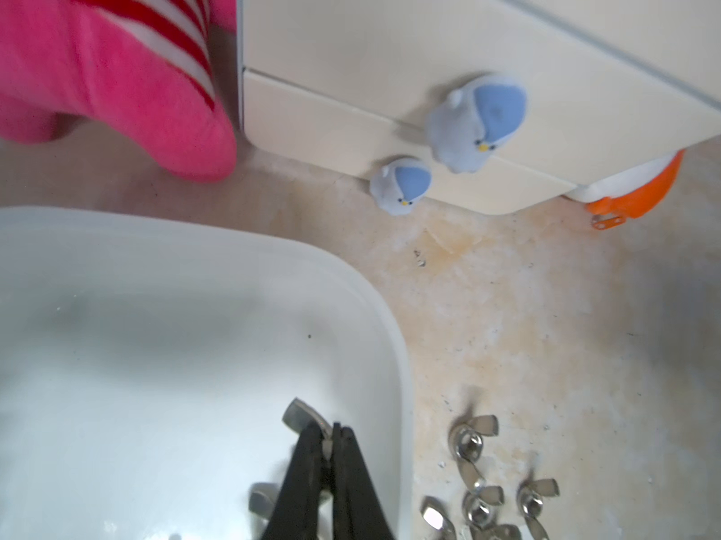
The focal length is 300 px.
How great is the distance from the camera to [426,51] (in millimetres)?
98

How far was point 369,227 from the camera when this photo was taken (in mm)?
183

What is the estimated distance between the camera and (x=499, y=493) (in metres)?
0.175

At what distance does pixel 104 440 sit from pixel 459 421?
0.607 ft

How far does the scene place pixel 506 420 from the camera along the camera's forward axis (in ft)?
0.657

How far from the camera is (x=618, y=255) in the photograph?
25.5cm

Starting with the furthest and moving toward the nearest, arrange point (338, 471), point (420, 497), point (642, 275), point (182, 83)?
point (642, 275) > point (420, 497) > point (182, 83) > point (338, 471)

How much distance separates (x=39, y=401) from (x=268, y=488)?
107 millimetres

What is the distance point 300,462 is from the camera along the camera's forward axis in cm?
7.2

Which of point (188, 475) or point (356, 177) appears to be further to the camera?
point (356, 177)

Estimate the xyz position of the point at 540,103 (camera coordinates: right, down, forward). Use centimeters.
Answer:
(6.4, -5.7, 11.6)

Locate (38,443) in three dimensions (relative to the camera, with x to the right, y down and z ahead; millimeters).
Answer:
(-136, 69, 115)

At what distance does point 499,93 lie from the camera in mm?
101

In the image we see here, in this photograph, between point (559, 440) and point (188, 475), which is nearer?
point (188, 475)

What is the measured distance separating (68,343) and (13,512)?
0.065 meters

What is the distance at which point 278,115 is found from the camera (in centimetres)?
13.2

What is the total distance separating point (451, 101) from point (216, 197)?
0.119 meters
